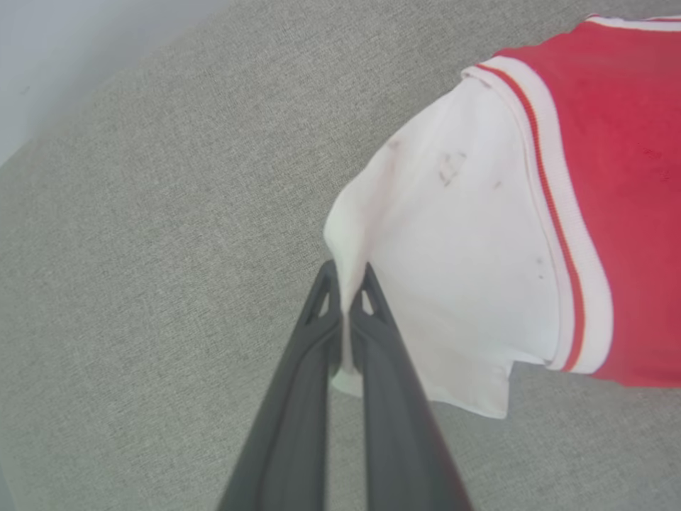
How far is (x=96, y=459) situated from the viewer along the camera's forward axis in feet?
0.737

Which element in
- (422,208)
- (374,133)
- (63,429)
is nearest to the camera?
(422,208)

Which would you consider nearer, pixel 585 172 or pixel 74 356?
pixel 585 172

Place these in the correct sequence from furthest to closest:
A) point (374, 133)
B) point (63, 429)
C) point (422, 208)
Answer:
1. point (63, 429)
2. point (374, 133)
3. point (422, 208)

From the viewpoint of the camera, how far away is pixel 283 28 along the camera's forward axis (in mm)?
227

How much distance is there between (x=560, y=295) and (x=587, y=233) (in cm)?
3.0

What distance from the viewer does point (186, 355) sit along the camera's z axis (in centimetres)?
21.2

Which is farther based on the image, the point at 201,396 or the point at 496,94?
the point at 201,396

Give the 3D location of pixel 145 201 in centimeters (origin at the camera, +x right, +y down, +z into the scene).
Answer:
(-12.7, -3.5, 23.1)

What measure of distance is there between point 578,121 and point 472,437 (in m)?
0.160

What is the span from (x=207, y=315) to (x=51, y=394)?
131 millimetres

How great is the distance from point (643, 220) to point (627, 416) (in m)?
0.096

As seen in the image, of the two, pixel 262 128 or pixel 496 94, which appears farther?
pixel 262 128

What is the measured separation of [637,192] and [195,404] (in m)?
0.254

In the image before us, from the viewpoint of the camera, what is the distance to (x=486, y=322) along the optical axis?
0.148 metres

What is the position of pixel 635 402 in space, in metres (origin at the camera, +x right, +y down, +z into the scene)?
(0.143, 0.072, 0.158)

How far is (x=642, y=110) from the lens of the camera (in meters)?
0.143

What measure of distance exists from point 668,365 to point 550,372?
0.162ft

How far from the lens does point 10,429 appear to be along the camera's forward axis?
246 mm

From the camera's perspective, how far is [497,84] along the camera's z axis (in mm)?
145

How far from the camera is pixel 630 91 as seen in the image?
0.145 m

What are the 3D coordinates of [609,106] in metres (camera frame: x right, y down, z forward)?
(0.122, -0.068, 0.145)

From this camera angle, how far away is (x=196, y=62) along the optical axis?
0.240 metres
